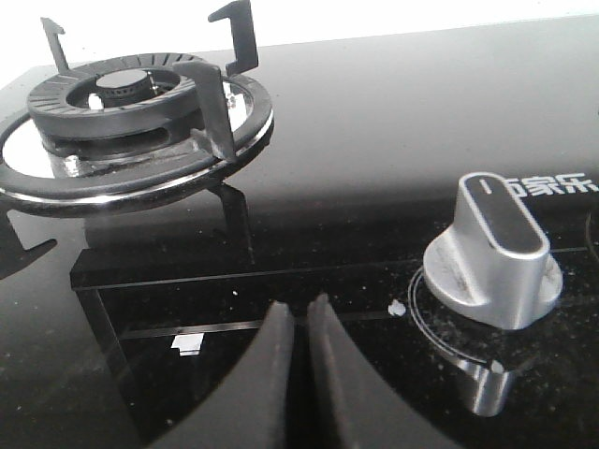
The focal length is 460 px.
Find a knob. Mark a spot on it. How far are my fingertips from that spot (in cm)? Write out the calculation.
Where the fingertips would meet: pixel (298, 336), depth: about 11.6 cm
Knob: pixel (492, 253), depth: about 12.8 cm
Forward = object depth - fingertip depth = 12.8 - 11.6 = 1.2 cm
Right of the fingertips: about 5.4 cm
Down from the fingertips: about -2.0 cm
Straight-line distance = sqrt(forward^2 + right^2 + down^2) = sqrt(1.2^2 + 5.4^2 + (-2.0)^2) = 5.9 cm
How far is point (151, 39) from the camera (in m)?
0.548
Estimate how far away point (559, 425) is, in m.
0.124
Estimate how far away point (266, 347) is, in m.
0.089
